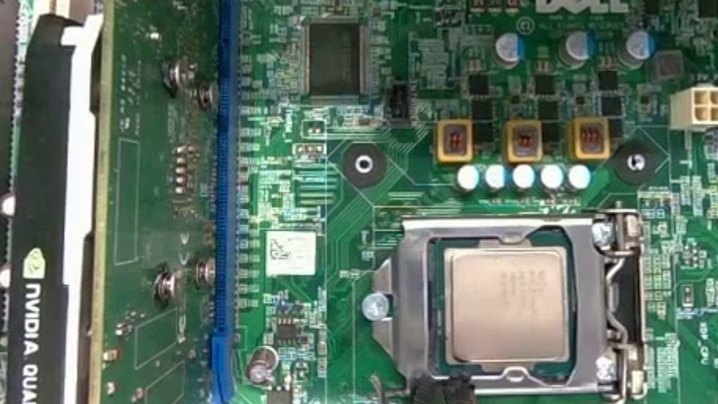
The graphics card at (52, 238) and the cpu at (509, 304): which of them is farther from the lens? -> The cpu.
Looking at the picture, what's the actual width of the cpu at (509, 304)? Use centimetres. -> It measures about 3.1cm.
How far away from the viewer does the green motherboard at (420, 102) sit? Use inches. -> About 6.8in.
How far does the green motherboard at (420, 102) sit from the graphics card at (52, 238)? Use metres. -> Approximately 0.100m.
